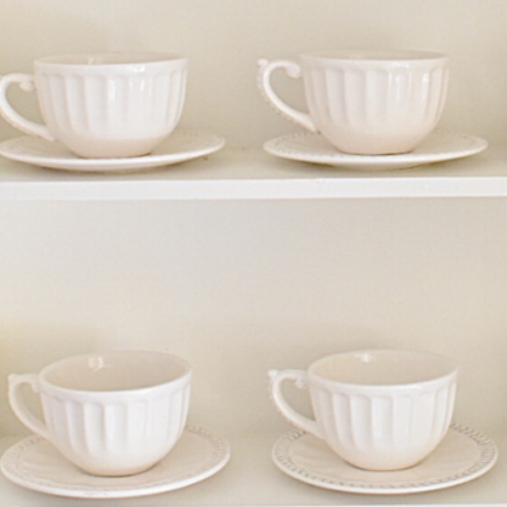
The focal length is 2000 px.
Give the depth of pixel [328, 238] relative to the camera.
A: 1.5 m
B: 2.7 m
A
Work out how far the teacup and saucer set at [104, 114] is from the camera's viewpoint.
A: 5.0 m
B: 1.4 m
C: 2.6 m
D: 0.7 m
B
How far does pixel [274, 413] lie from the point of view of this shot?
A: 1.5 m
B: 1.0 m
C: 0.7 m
A
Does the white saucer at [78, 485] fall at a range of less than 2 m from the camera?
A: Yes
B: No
A
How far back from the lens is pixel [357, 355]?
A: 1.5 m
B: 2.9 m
A
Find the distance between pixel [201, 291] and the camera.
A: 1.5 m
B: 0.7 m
A
